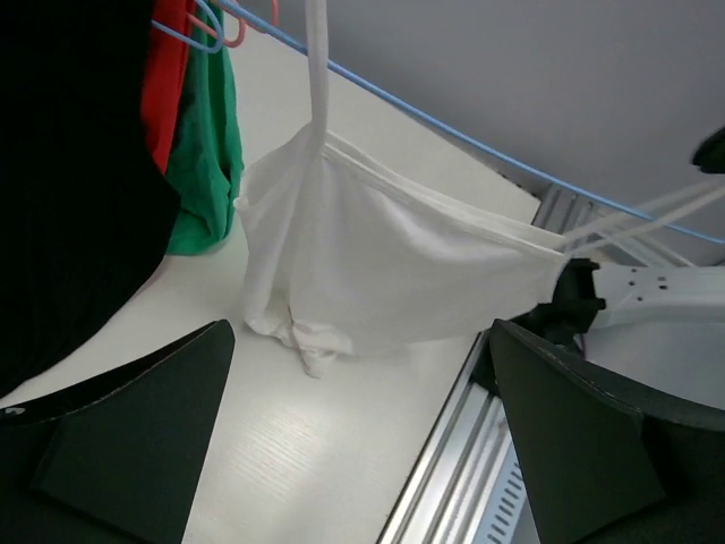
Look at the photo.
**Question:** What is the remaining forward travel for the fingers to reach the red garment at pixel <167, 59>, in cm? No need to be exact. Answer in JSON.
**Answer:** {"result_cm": 26}

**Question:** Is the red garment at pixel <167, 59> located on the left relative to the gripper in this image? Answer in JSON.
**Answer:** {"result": true}

